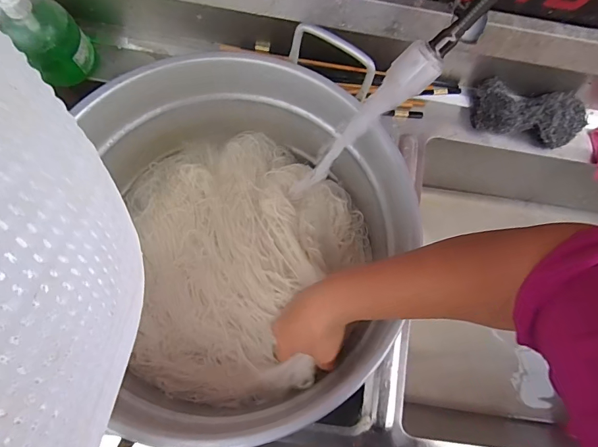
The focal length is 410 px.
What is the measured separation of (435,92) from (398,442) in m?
0.494

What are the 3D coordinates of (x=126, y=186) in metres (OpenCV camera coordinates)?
(-0.265, -0.057, 0.622)

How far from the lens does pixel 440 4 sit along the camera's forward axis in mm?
503

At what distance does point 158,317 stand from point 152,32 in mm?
410

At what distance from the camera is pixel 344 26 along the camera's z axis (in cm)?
52.3

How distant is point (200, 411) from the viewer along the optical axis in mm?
510

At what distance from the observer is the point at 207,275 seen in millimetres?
559

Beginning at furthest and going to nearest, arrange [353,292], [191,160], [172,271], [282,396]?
1. [191,160]
2. [172,271]
3. [282,396]
4. [353,292]

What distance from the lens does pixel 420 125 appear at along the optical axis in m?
0.605

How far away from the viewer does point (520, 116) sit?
0.567 m

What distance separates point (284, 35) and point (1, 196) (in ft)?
1.666

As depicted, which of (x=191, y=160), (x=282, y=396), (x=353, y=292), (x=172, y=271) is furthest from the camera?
(x=191, y=160)

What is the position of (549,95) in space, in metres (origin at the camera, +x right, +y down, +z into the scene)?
(0.364, -0.186, 0.591)

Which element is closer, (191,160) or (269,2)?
(269,2)

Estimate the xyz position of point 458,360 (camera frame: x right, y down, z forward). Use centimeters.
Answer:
(29.9, 25.7, 76.1)

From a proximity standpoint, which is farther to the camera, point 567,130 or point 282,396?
point 567,130

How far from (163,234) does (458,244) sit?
0.415 meters

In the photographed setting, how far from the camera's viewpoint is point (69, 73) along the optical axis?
0.554 metres

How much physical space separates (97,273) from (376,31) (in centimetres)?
49.3

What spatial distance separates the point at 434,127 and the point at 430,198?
0.263 meters

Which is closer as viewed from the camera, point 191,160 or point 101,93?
point 101,93

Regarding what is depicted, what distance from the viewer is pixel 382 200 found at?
0.534 metres

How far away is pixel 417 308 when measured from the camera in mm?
339
